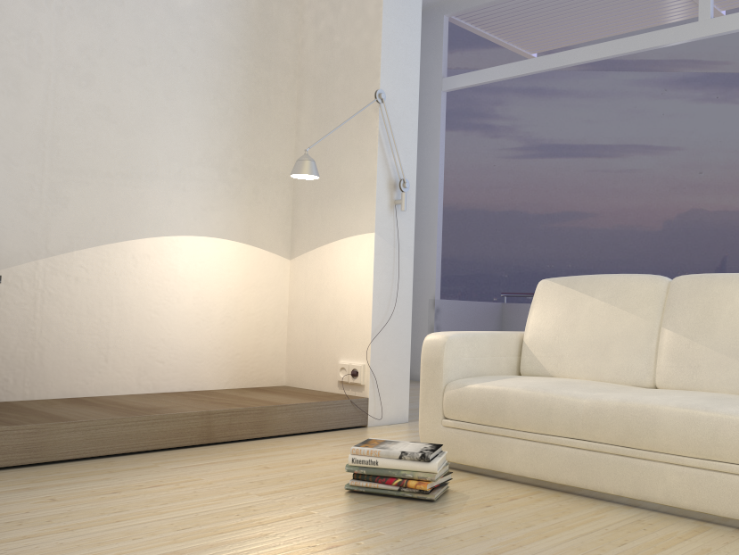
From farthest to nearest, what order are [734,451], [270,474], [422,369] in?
[422,369]
[270,474]
[734,451]

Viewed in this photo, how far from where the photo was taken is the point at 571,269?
35.1 feet

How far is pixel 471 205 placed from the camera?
10806 mm

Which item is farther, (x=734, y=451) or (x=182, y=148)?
(x=182, y=148)

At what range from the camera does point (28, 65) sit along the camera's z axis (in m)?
3.71

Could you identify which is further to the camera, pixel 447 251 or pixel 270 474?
pixel 447 251

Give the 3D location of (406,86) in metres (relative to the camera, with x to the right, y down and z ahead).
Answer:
(0.22, -1.13, 4.67)

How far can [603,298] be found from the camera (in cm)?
358

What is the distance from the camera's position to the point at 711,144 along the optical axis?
1069 centimetres

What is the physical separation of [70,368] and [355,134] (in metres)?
2.03

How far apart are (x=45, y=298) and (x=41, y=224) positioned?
1.17ft

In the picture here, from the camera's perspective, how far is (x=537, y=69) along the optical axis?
6780 mm

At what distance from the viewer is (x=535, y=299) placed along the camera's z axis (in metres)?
3.83

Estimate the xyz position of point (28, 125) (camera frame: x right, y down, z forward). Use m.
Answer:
(-1.63, -0.73, 3.71)

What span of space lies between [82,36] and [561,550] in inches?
128

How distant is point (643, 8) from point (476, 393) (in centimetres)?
540

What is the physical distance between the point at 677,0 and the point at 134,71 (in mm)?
5158

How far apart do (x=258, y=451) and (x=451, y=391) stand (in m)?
0.91

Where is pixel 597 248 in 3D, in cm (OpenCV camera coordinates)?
(306, -39, 1070)

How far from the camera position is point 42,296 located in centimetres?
376

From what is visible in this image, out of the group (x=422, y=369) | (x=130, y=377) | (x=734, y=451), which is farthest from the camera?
(x=130, y=377)

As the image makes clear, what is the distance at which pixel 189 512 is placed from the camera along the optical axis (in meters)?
2.47
